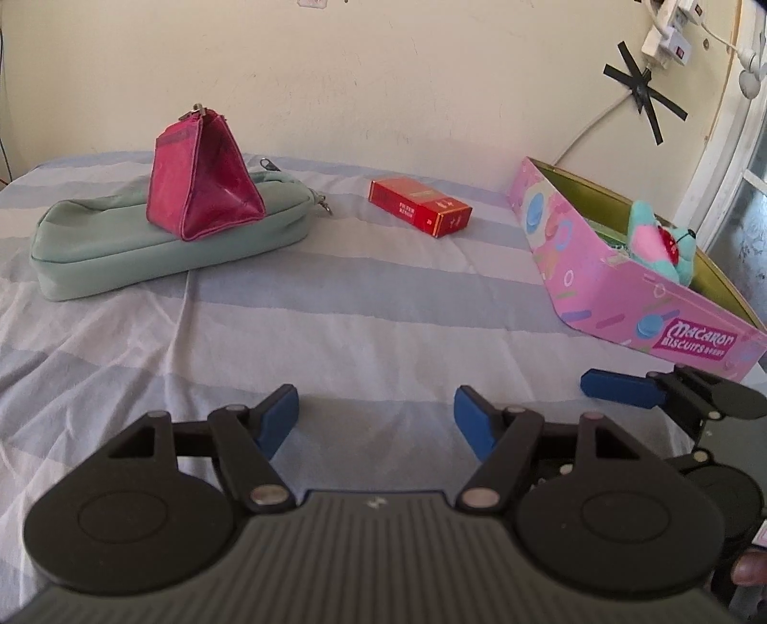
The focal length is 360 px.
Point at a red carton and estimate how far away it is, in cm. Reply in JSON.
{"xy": [420, 206], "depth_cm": 30.6}
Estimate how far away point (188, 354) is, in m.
0.17
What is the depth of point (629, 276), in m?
0.21
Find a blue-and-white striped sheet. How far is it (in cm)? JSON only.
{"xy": [336, 326], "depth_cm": 20.4}
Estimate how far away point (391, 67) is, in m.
0.36
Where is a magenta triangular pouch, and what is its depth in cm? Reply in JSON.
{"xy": [203, 186], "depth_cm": 16.6}
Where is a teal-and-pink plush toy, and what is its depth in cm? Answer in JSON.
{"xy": [658, 244], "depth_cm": 25.8}
